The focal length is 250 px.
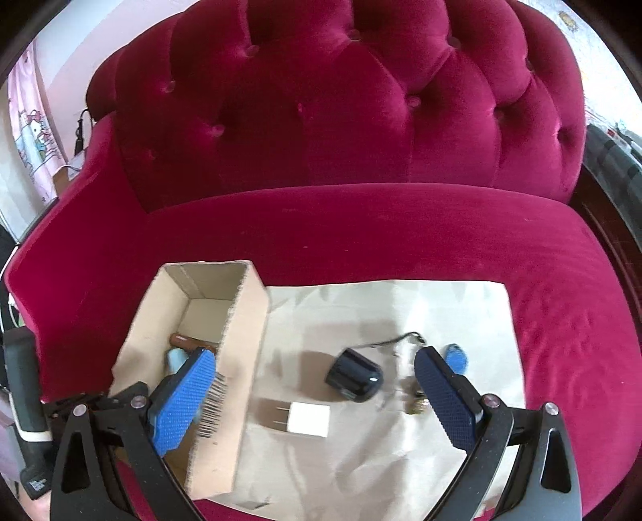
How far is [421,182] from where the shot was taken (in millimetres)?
395

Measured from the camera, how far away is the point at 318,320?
0.246m

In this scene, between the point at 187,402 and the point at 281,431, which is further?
the point at 281,431

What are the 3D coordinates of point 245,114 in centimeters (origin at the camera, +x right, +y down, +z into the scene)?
(-12.6, -28.8, 34.9)

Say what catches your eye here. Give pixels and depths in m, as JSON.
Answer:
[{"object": "box", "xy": [244, 320], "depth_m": 0.204}, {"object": "white plug", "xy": [307, 419], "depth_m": 0.171}, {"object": "paper", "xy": [401, 460], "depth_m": 0.154}]

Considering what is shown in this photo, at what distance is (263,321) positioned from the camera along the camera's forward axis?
0.247m

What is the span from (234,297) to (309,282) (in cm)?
8.5

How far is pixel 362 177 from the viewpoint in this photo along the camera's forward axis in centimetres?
40.8

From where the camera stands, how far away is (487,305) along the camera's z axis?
21.8cm

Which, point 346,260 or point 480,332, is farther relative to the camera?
point 346,260

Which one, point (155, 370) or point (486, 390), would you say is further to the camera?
point (155, 370)

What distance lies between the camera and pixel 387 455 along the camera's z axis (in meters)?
0.160

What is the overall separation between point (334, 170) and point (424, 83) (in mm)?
230

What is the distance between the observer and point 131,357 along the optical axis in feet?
0.589

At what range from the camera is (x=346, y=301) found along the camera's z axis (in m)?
0.249

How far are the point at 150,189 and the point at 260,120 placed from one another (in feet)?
1.078

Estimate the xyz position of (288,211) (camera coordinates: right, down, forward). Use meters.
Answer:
(-0.045, -0.104, 0.370)

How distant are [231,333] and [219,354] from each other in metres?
0.022
